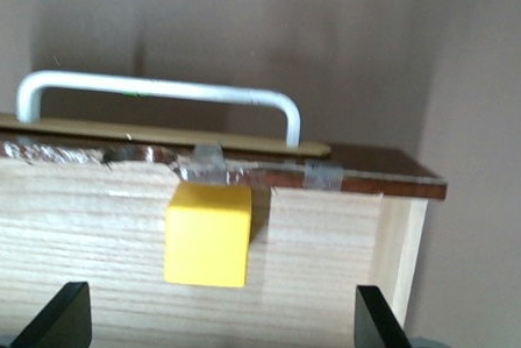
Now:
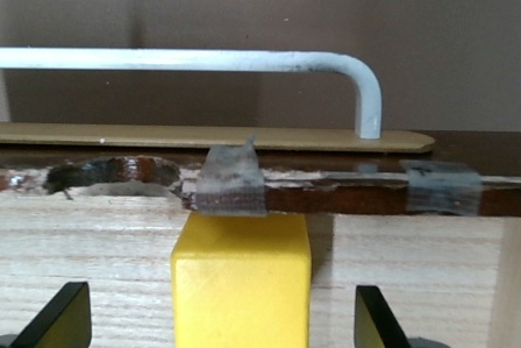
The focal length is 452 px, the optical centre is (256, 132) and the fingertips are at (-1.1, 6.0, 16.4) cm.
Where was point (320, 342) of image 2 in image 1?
[257, 280]
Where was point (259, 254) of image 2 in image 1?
[220, 211]
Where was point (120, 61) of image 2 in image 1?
[142, 89]
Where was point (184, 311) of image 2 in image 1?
[171, 244]
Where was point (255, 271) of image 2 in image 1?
[217, 221]
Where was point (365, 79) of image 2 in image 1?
[291, 111]
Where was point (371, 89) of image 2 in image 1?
[294, 117]
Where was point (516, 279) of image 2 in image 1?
[382, 241]
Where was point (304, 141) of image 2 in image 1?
[252, 145]
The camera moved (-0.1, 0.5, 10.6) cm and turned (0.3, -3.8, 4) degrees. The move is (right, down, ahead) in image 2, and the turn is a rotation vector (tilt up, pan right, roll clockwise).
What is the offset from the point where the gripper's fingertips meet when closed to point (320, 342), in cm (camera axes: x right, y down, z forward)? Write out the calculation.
Same point in image 1: (257, 280)
Lens distortion: small
Without the rotation = (257, 280) rotated by (-0.3, 3.8, -4) degrees = (298, 282)
Disparity in y = 282 − 342 = -60 px
Pixels from centre = 282 − 132 = 150 px
Depth = (focal length × move down − pixels from centre × move ahead) ÷ disparity = (452 × 0.5 − 150 × 10.6) ÷ (-60) = (226 − 1590) ÷ (-60) = -1364 ÷ (-60) = 22.7 cm
Right of the camera ≈ 3.2 cm
Down from the camera ≈ 10.7 cm
From the fingertips = (right, down, depth) − fingertips = (3.2, 10.7, 22.7) − (-1.1, 6.0, 16.4) = (4.3, 4.7, 6.3) cm
Between the fingers? no
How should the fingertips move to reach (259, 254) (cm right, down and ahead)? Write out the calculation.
Same point in image 1: (220, 211)
Lens distortion: small
Without the rotation = (220, 211) rotated by (-0.3, 3.8, -4) degrees = (256, 214)
Disparity in y = 214 − 254 = -40 px
Pixels from centre = 214 − 132 = 82 px
Depth = (focal length × move down − pixels from centre × move ahead) ÷ disparity = (452 × 0.5 − 82 × 10.6) ÷ (-40) = (226 − 869.2) ÷ (-40) = -643.2 ÷ (-40) = 16.1 cm
Right of the camera = (x − centre x) × depth ÷ focal length = (259 − 256) × 16.1 ÷ 452 = 0.1 cm
Down from the camera = (y − centre y) × depth ÷ focal length = (254 − 132) × 16.1 ÷ 452 = 4.3 cm
From the fingertips = (right, down, depth) − fingertips = (0.1, 4.3, 16.1) − (-1.1, 6.0, 16.4) = (1.2, -1.7, -0.3) cm
Between the fingers? maybe
